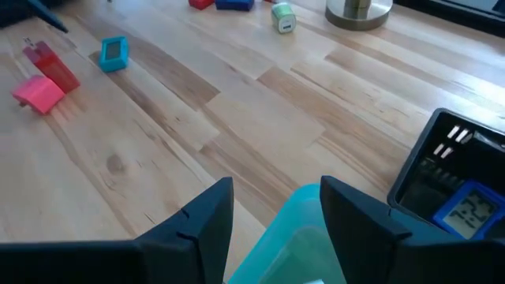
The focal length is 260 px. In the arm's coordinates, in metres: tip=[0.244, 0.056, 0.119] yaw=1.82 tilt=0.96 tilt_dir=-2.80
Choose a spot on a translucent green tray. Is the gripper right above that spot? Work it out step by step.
Translucent green tray: at (300, 236)
Where the gripper would land: (290, 249)
Offset right in the image: about 0.009 m
Offset up in the image: about 0.011 m
Image right, in the arm's axes = (cos(yaw), sin(yaw)) = (cos(1.82), sin(1.82)) = (-0.247, 0.969)
Image up, in the arm's axes = (-sin(yaw), cos(yaw)) = (-0.969, -0.247)
Move = offset right * image right + offset up * image up = 0.009 * (-0.247, 0.969) + 0.011 * (-0.969, -0.247) = (-0.013, 0.006) m
Target = tip + move = (0.244, 0.056) + (-0.013, 0.006) = (0.231, 0.062) m
Distance to move = sqrt((-0.013)^2 + 0.006^2) = 0.014 m
Lined up (within 0.02 m)? 0.014 < 0.02, so yes
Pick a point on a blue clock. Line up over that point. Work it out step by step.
Blue clock: at (465, 213)
Where the gripper would land: (290, 249)
Offset right in the image: about 0.147 m
Offset up in the image: about 0.022 m
Image right, in the arm's axes = (cos(yaw), sin(yaw)) = (cos(1.82), sin(1.82)) = (-0.247, 0.969)
Image up, in the arm's axes = (-sin(yaw), cos(yaw)) = (-0.969, -0.247)
Move = offset right * image right + offset up * image up = 0.147 * (-0.247, 0.969) + 0.022 * (-0.969, -0.247) = (-0.058, 0.137) m
Target = tip + move = (0.244, 0.056) + (-0.058, 0.137) = (0.186, 0.193) m
Distance to move = sqrt((-0.058)^2 + 0.137^2) = 0.149 m
Lined up already (within 0.02 m)? 0.149 >= 0.02, so no
